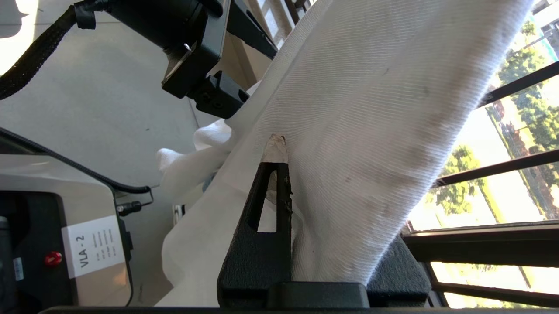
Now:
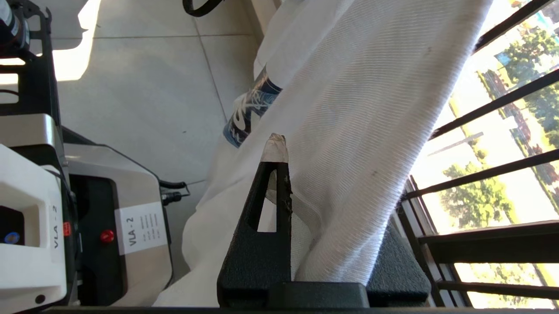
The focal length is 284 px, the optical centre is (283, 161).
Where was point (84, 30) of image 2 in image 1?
[23, 15]
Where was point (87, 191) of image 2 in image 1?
[27, 209]
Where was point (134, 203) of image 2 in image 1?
[84, 219]
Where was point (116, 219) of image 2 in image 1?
[64, 238]
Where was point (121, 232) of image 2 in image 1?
[70, 253]
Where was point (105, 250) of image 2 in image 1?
[51, 274]
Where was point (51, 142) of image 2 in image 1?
out of view
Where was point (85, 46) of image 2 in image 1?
[25, 33]
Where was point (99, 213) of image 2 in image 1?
[42, 232]
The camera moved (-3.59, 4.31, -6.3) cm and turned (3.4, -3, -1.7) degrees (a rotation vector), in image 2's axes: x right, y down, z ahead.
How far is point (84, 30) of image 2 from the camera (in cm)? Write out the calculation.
Same point in image 1: (23, 15)
Lens distortion: too large to triangulate
Depth ~ 96.6 cm
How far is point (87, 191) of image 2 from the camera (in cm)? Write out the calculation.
Same point in image 1: (27, 209)
Lens distortion: too large to triangulate
Depth ~ 62.3 cm
